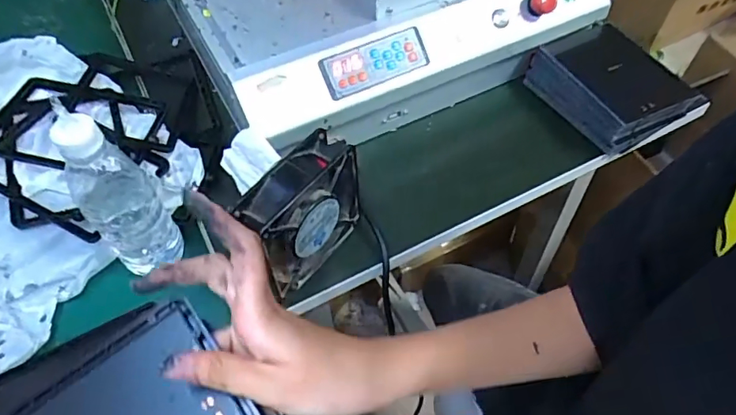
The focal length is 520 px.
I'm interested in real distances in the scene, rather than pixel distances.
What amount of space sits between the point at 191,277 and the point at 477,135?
1.392 feet

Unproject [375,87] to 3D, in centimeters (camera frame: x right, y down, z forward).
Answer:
(0.8, -12.3, 52.9)

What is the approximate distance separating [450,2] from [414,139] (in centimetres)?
15.7

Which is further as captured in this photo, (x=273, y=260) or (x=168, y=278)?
(x=273, y=260)

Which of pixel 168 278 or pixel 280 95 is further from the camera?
pixel 280 95

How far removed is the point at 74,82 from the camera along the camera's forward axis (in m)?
0.599

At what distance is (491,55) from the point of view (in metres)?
0.570

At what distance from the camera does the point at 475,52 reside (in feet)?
1.835

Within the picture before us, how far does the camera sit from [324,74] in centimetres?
52.3

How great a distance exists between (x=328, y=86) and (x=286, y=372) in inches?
13.01

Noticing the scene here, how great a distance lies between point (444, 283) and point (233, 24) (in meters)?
0.516

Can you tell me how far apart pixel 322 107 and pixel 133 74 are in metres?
0.309

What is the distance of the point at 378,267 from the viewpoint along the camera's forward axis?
1.668 ft

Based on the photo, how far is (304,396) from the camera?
10.75 inches

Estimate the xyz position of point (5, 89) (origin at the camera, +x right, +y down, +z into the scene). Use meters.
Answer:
(-0.403, -0.131, 0.574)

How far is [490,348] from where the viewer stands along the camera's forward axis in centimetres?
34.1

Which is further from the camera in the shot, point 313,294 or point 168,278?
point 313,294

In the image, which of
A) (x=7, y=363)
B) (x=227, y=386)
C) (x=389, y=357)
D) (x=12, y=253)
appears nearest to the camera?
(x=227, y=386)

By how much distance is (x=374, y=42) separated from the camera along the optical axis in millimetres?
530

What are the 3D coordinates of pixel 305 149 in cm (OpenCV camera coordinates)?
(-5.5, -5.1, 45.1)

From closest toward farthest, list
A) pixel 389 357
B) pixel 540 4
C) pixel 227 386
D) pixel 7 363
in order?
pixel 227 386, pixel 389 357, pixel 7 363, pixel 540 4

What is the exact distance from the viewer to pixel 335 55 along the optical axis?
51.8 cm

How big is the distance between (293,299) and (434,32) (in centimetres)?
31.2
